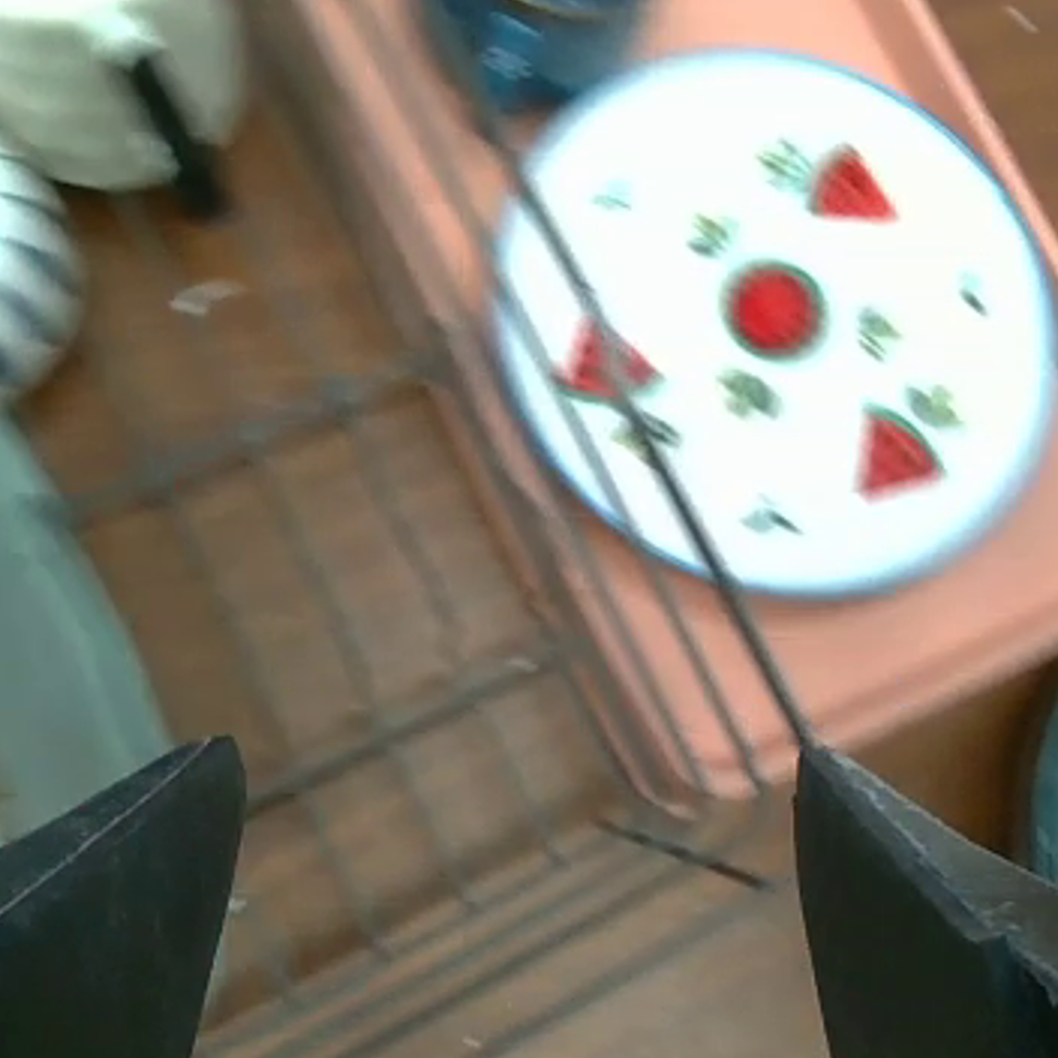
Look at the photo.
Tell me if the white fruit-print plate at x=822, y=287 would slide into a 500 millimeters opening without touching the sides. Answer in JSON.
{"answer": true}
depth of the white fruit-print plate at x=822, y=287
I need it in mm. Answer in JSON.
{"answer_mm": 429}
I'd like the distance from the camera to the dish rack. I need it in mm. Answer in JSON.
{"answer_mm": 388}
